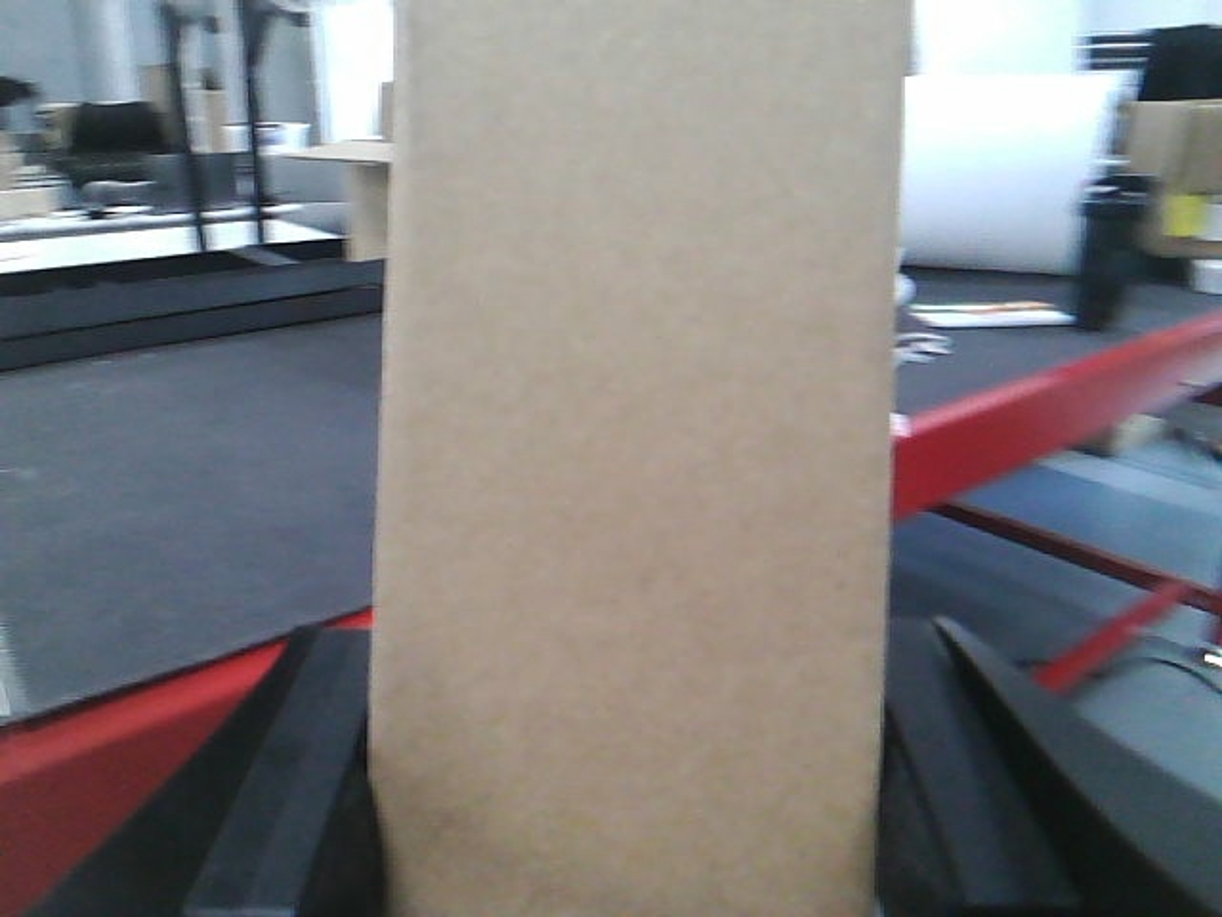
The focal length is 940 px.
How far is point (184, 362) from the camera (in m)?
1.023
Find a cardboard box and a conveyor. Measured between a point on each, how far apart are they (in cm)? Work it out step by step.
Cardboard box: pixel (642, 438), depth ≈ 9.4 cm
Conveyor: pixel (174, 478), depth ≈ 86.1 cm
Offset across the image ≈ 40.5 cm
Depth offset = 86.1 − 9.4 = 76.7 cm
Distance = √(offset across the image² + depth offset²) = √(40.5² + 76.7²) = 86.7 cm
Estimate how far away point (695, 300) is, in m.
0.093
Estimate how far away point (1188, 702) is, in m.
2.035
